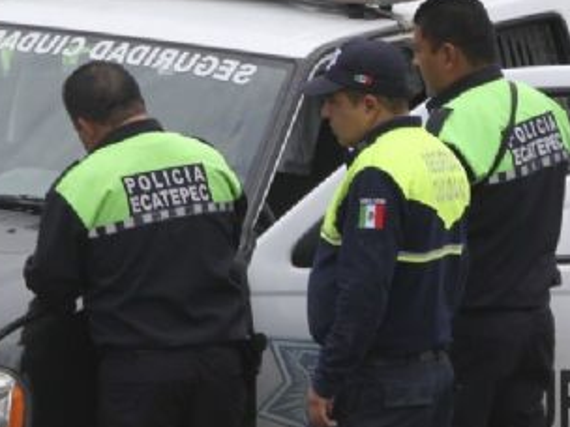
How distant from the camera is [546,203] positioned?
13774mm

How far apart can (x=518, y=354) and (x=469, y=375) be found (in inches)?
5.7

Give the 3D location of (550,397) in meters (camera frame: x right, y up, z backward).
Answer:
(0.69, -0.48, -15.17)

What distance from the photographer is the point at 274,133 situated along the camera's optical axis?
14937 millimetres

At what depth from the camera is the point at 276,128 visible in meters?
15.0

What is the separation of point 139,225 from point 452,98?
866mm

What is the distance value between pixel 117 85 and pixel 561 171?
3.67 feet

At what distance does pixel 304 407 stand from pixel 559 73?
1.40 meters

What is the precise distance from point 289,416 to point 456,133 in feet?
4.30

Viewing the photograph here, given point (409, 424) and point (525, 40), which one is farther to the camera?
point (525, 40)

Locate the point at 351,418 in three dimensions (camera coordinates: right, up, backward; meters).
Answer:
(0.14, -0.45, -12.68)

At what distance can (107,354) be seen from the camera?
1342 cm

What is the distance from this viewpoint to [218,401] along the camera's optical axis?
13.5 meters

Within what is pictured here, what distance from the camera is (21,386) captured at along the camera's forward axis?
13396mm

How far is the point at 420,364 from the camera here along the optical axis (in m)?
12.7

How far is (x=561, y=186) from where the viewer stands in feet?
45.5

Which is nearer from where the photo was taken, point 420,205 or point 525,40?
point 420,205

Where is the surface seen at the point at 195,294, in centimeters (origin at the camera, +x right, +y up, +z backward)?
(-20, -19, -1338)

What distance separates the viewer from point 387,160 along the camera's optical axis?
41.1 feet

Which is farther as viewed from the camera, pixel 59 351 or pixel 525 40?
pixel 525 40

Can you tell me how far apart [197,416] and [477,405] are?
0.67 m
